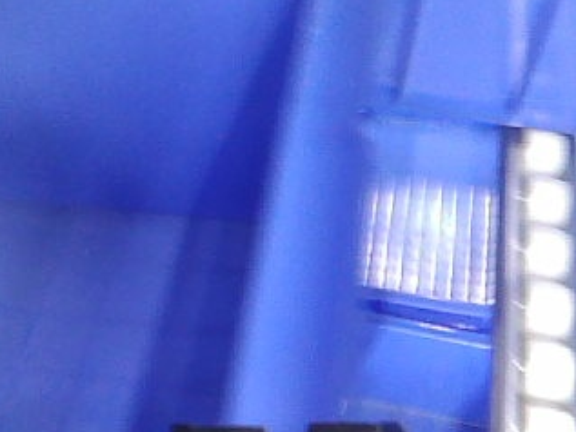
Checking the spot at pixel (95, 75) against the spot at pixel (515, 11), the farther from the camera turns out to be the spot at pixel (515, 11).
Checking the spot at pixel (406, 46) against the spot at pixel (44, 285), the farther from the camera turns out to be the spot at pixel (406, 46).
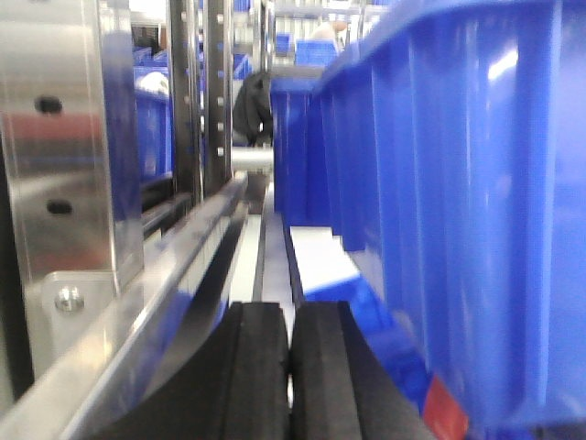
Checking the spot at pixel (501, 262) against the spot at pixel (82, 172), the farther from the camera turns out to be the spot at pixel (82, 172).
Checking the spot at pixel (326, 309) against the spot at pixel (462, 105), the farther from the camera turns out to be the spot at pixel (462, 105).
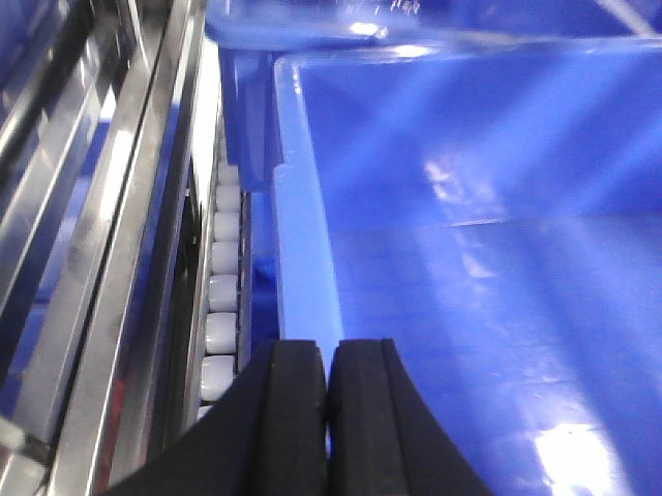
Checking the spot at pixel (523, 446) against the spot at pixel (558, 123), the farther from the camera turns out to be the spot at pixel (558, 123).
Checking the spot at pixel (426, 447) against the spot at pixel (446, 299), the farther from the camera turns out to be the spot at pixel (446, 299).
